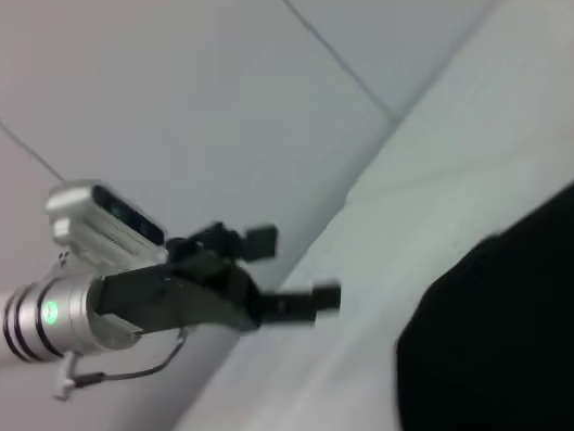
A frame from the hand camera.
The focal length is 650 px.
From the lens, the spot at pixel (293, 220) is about 36 in away.
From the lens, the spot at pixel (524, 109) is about 25 in away.
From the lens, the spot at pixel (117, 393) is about 32 in away.
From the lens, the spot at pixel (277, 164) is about 36 in away.
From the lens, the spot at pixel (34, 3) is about 32 in away.
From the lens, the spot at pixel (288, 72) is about 37 in away.
